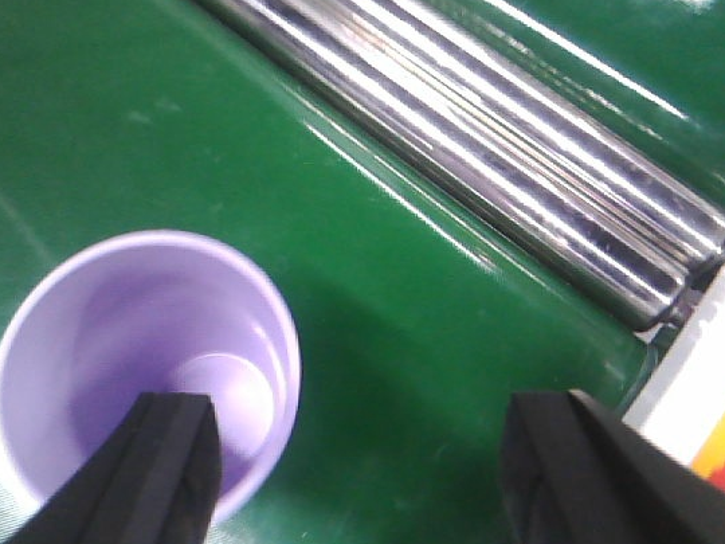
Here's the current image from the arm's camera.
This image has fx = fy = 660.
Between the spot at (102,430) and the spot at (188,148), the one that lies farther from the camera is the spot at (188,148).
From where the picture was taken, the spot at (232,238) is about 11.3 inches away.
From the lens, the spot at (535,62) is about 12.6 inches away.
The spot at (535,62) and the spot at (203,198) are 6.7 inches apart.
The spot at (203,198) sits 11.5 inches from the camera.
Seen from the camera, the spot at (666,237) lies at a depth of 11.7 inches.
